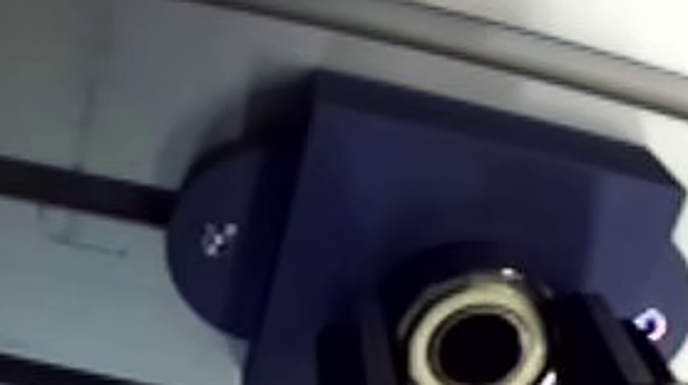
Which has the larger depth value, point [48, 383] or the bearing near [478, 346]?
Answer:
Point [48, 383].
Please verify whether the lens is less than 0.4 m from point [145, 142]. True or false?
Answer:
True.
I want the one farther from the camera, point [647, 324] or the housing near [470, 192].
Answer:
Point [647, 324].
how far the bearing near [478, 346] from the housing near [470, 192]
Answer:
About 0.030 m.
Q: distance between point [654, 157] and point [647, 324]?
Answer:
About 0.040 m.
